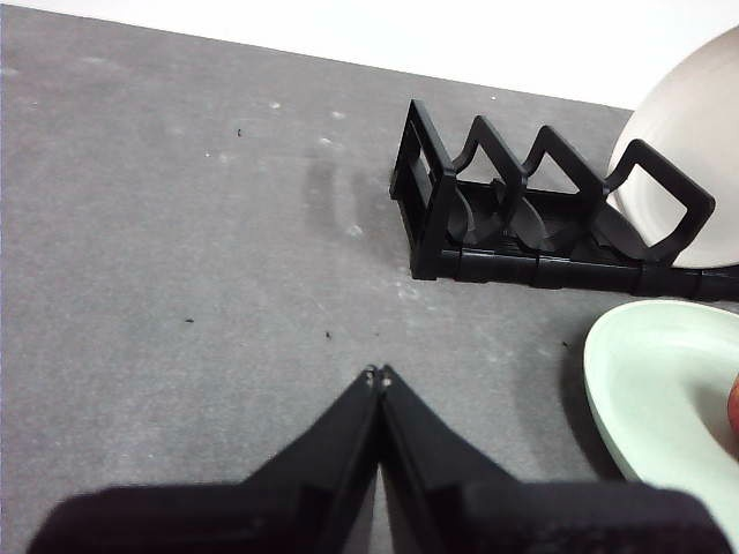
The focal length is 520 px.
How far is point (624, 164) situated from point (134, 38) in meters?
0.553

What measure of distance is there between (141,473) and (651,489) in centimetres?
20.5

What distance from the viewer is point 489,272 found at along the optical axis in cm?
35.7

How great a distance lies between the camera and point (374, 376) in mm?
124

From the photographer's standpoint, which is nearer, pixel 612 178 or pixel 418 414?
pixel 418 414

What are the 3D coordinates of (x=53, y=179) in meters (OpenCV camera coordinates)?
(-0.220, -0.067, 0.357)

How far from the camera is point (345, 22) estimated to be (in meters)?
0.685

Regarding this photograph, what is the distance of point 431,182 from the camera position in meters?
0.358

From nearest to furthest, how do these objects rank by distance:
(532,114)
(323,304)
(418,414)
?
1. (418,414)
2. (323,304)
3. (532,114)

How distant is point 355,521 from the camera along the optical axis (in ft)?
0.312

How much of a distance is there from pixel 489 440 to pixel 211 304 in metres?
0.165

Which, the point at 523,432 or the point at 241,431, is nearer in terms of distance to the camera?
the point at 241,431

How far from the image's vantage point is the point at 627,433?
0.272m

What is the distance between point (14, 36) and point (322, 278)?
485 millimetres

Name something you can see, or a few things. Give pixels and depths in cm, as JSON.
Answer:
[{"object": "cream-white plate", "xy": [682, 150], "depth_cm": 43.3}]

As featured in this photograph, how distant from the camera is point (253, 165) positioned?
42.9 cm

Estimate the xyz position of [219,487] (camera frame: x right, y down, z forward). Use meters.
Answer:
(-0.017, 0.023, 0.058)

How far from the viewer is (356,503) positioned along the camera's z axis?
9.4 centimetres
